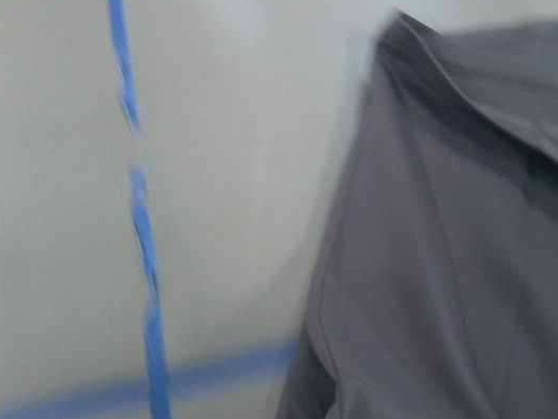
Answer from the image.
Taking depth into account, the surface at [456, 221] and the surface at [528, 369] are 3 inches apart.
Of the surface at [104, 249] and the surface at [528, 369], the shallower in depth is the surface at [528, 369].
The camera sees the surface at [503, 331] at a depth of 10 inches.
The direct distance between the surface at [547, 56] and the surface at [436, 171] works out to 4 inches.
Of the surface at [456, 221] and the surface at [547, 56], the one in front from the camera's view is the surface at [456, 221].
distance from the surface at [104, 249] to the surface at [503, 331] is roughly 8 inches
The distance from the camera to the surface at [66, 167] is 12 inches.
